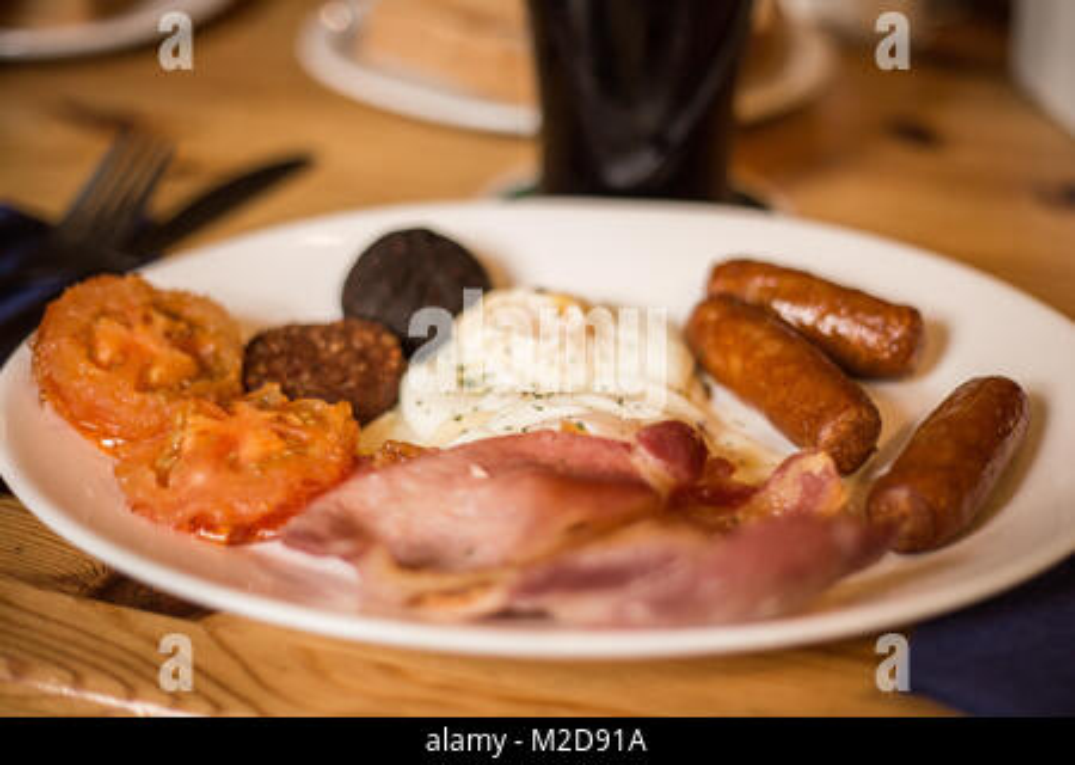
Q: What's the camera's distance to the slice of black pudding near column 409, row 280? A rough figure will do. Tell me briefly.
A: 54 cm.
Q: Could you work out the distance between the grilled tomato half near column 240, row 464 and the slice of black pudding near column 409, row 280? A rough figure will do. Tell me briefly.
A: Around 10 cm.
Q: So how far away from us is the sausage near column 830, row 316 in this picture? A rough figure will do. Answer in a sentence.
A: It's 52 cm away.
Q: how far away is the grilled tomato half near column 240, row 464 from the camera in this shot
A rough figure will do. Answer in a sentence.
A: The depth is 46 cm.
